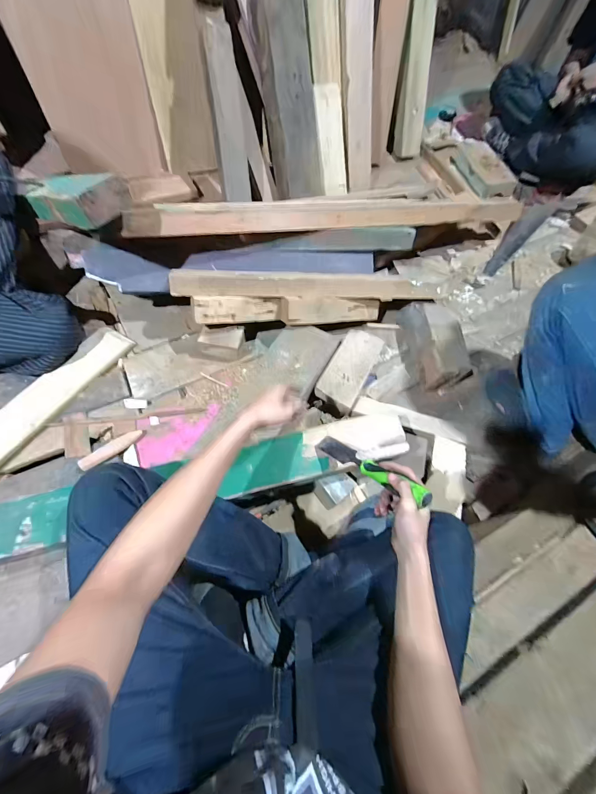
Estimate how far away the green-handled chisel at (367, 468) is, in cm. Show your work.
Edges: (321, 440), (430, 501)
Actual size ≈ 22.3 cm
Size in pixels = √((430 - 321)² + (501 - 440)²) = 125 px
Focal length ≈ 330 px
Depth = focal length × actual size / size in pixels = 330 × 22.3 / 125 = 58.9 cm
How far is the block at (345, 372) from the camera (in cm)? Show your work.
Edges: (368, 331), (329, 402)
Actual size ≈ 22.3 cm
Size in pixels = √((368 - 329)² + (402 - 331)²) = 81 px
Depth = focal length × actual size / size in pixels = 330 × 22.3 / 81 = 90.9 cm
